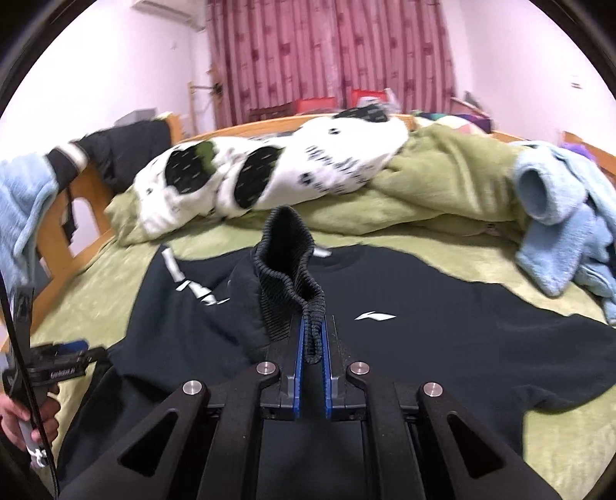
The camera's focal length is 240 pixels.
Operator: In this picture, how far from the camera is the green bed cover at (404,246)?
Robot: 46 centimeters
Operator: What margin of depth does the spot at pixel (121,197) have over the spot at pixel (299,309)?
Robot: 42 centimeters
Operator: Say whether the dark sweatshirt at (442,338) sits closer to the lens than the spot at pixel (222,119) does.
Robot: yes
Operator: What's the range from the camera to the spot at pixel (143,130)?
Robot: 64 centimeters
